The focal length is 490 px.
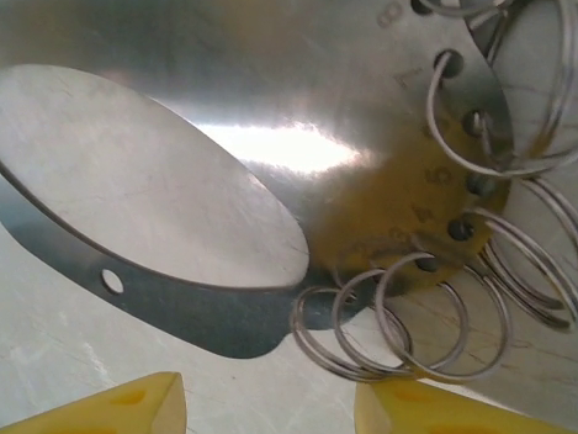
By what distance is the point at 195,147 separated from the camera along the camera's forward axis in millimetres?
106

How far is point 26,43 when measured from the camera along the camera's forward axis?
4.61 inches

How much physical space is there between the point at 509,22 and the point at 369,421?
6.6cm

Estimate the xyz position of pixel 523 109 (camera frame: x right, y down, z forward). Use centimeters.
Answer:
(3.5, -1.6, 7.4)

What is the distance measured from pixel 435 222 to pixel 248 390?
0.074 metres

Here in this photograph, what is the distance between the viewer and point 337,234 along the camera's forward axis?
97 mm

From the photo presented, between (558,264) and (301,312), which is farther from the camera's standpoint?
(301,312)

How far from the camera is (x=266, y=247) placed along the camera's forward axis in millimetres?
108

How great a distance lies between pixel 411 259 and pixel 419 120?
0.026m

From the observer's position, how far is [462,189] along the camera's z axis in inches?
3.22

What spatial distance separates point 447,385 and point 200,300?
6.2 centimetres

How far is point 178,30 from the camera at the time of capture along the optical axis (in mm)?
95

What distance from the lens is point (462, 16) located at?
7.2cm

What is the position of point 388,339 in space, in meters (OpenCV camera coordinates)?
(0.020, 0.024, 0.098)

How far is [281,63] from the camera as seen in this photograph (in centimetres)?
8.8

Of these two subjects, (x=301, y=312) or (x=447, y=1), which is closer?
(x=447, y=1)

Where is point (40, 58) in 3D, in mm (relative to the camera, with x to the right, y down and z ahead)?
(-62, -40, 117)

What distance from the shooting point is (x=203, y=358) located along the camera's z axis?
0.442 ft

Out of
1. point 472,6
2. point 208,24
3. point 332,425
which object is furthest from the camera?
point 332,425

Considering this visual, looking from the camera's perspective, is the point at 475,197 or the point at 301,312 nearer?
the point at 475,197

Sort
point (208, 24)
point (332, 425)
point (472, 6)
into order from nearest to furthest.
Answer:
point (472, 6) → point (208, 24) → point (332, 425)

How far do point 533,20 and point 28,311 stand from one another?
0.179 metres
